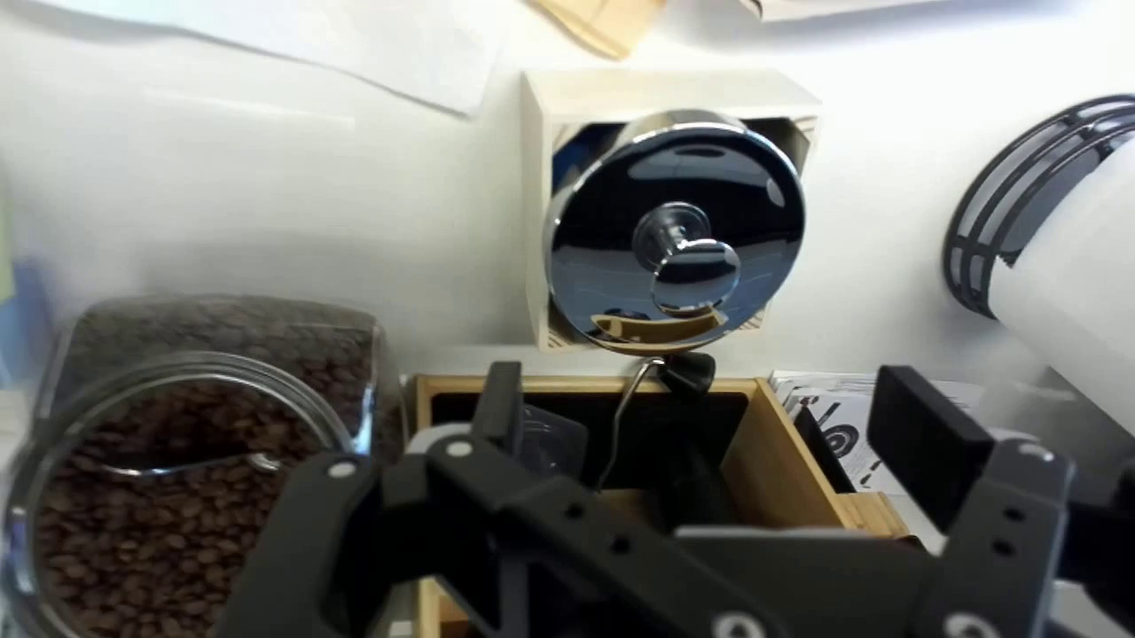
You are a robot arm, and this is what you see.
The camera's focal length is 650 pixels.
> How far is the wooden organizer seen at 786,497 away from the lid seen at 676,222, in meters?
approximately 0.245 m
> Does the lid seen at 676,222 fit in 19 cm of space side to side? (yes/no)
yes
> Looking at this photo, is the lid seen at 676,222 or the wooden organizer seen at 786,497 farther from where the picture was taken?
the wooden organizer
